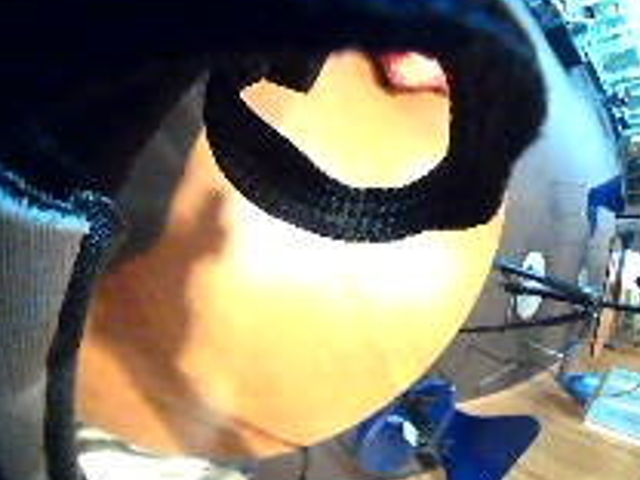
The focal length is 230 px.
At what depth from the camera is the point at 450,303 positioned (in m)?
0.28

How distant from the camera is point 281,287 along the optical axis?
237 millimetres

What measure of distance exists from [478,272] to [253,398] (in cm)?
35.2

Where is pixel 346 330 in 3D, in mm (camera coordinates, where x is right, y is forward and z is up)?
(29, 251, -104)

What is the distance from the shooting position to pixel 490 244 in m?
0.30

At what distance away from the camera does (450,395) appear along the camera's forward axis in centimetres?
66.3

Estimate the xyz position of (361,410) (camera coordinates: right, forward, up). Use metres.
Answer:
(0.052, 0.258, -0.228)

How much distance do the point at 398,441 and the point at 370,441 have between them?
123 mm

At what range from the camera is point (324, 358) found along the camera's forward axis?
0.807 ft

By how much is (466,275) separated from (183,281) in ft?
1.17

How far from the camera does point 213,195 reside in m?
0.22

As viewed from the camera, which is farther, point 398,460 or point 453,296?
point 398,460

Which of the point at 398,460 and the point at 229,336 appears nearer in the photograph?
the point at 229,336

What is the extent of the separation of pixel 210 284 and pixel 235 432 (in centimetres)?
19.1

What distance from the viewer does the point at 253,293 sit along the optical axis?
23.1 cm

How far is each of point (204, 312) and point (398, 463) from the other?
0.99 m

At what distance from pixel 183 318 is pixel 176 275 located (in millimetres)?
45

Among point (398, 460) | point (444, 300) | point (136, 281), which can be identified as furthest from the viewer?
point (398, 460)

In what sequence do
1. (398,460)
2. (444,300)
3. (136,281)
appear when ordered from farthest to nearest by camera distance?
(398,460)
(444,300)
(136,281)

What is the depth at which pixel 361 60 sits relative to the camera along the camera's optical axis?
0.25m

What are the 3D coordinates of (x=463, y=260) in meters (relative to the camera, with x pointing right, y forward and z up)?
(0.199, 0.287, -0.025)

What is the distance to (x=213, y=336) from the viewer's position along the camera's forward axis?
0.22m
